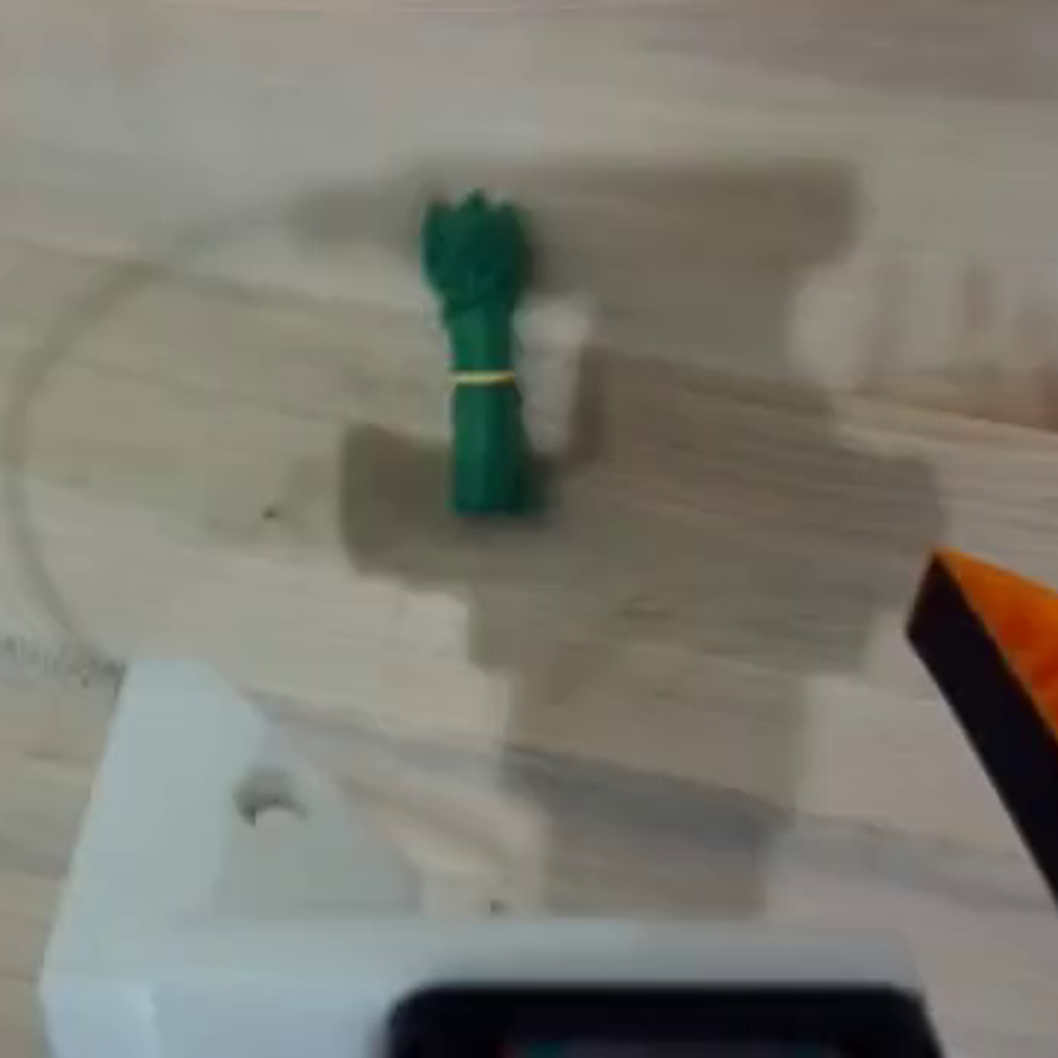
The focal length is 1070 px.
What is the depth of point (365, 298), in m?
0.35
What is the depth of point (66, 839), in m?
0.40
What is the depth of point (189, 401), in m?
0.36
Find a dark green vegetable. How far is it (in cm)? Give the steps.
Location: (480, 354)
Endpoints: (473, 192), (486, 515)
Span in pixels = √((486 − 473)² + (515 − 192)²) = 323 px
True span ≈ 9.7 cm
Distance from the camera = focal length × true span / span in pixels = 1070 × 9.7 / 323 = 32.1 cm
